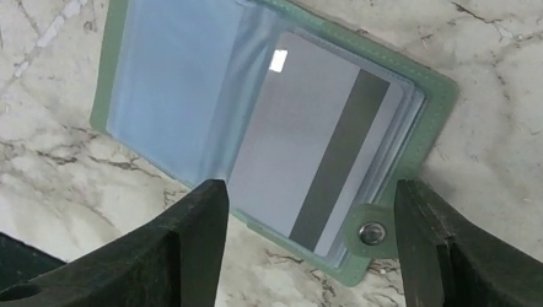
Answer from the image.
Question: Looking at this photo, what's the depth of the surface at x=381, y=154?
Answer: about 213mm

Question: Looking at this photo, what's the depth of the surface at x=499, y=97?
Answer: about 186mm

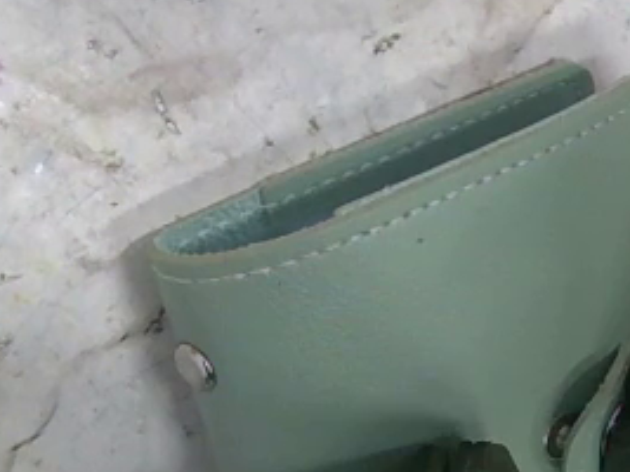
Question: Looking at this photo, what's the depth of the surface at x=392, y=359?
Answer: about 133mm

Question: Looking at this photo, what's the depth of the surface at x=241, y=135?
Answer: about 135mm

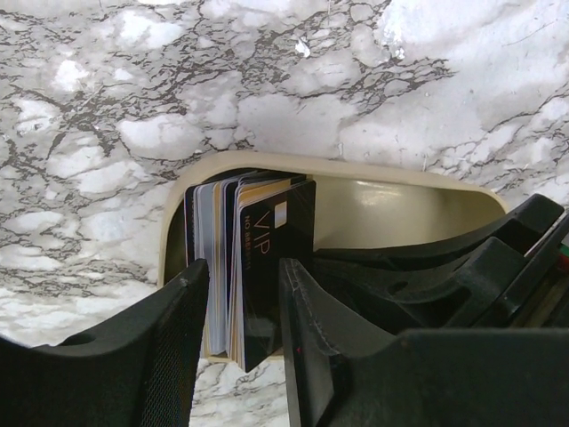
Question: Looking at this photo, what's the depth of the surface at x=234, y=234?
Answer: about 162mm

Question: Looking at this photo, what's the depth of the surface at x=421, y=122?
Answer: about 229mm

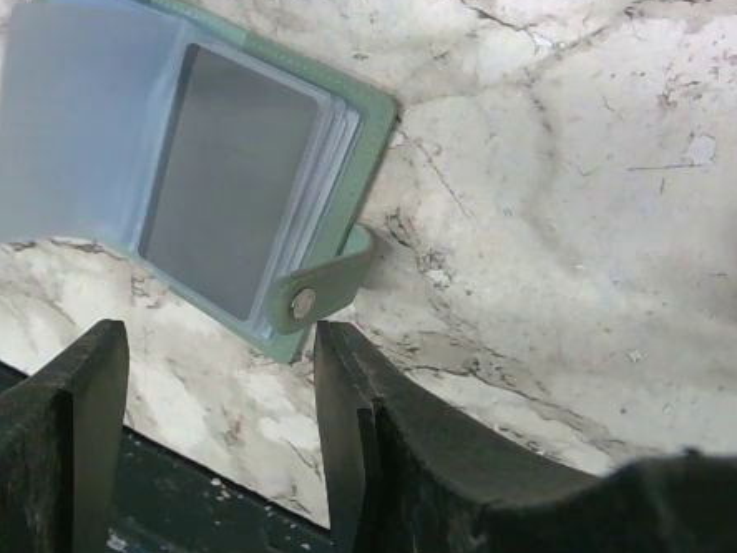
Question: Looking at this photo, what's the depth of the surface at x=211, y=226?
Answer: about 261mm

Question: Looking at this photo, what's the depth of the surface at x=414, y=434?
Answer: about 88mm

